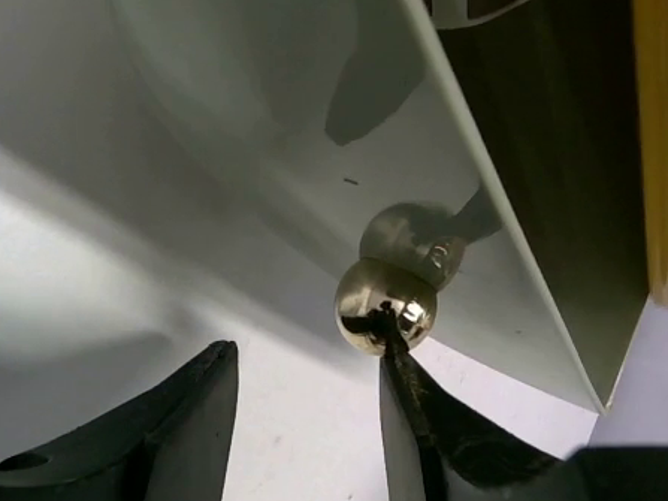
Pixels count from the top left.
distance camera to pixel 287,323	0.205 metres
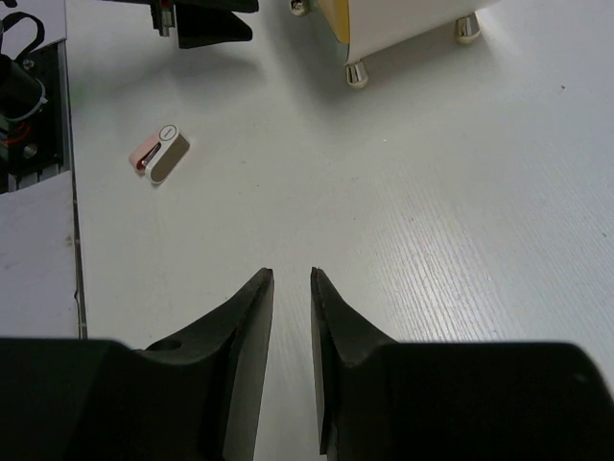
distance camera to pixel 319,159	0.391 metres
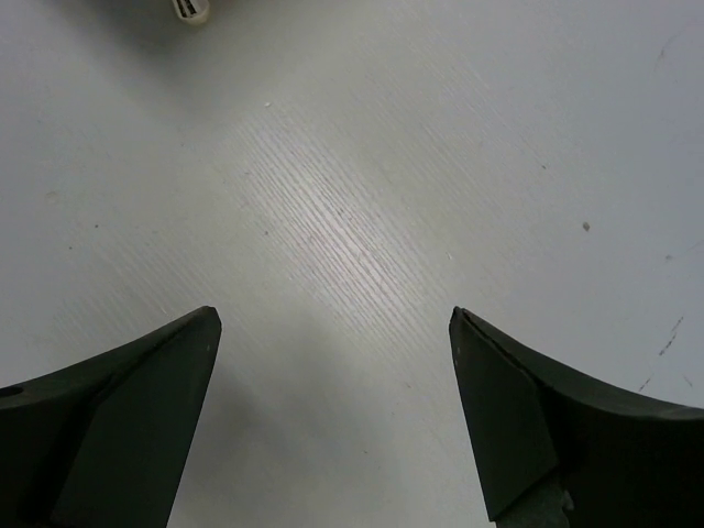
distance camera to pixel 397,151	0.308 metres
